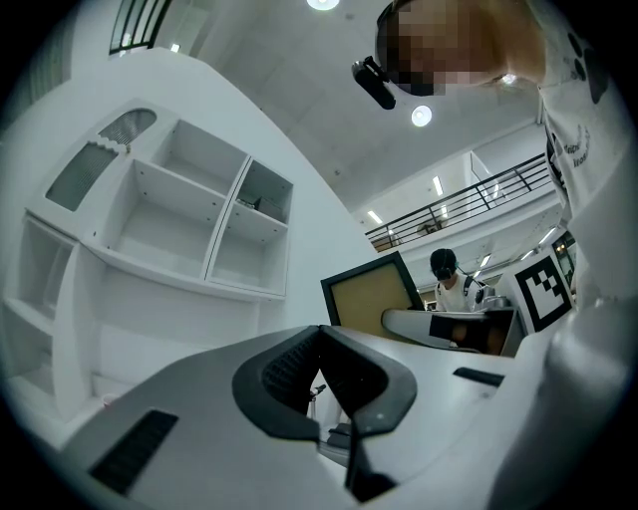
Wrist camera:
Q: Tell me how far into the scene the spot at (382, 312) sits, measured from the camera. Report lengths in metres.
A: 0.166 m
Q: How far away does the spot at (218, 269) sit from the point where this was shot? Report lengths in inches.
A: 25.1 in
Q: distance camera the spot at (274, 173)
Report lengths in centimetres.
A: 76.4 cm
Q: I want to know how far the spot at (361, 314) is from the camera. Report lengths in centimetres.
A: 17.5 cm
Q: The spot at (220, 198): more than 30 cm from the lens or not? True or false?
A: true
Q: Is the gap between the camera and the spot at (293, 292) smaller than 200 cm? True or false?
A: true
